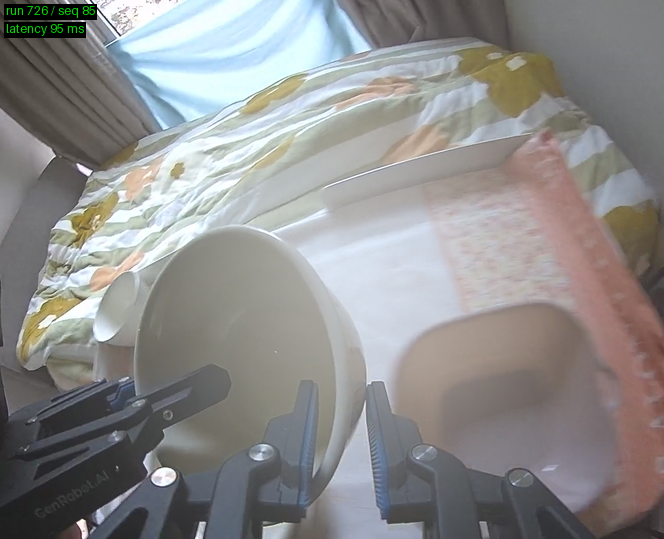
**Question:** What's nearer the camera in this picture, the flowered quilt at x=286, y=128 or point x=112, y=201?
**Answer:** The flowered quilt at x=286, y=128.

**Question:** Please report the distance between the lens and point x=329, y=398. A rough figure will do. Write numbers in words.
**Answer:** Fourteen centimetres.

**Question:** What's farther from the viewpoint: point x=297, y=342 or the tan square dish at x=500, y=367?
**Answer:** The tan square dish at x=500, y=367.

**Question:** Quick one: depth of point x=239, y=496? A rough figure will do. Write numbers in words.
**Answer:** Five centimetres.

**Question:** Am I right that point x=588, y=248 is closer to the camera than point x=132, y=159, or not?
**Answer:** Yep.

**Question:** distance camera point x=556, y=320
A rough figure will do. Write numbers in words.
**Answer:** Eighteen centimetres.

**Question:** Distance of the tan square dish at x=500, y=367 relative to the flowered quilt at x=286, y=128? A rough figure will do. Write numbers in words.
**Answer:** Eighty-seven centimetres.

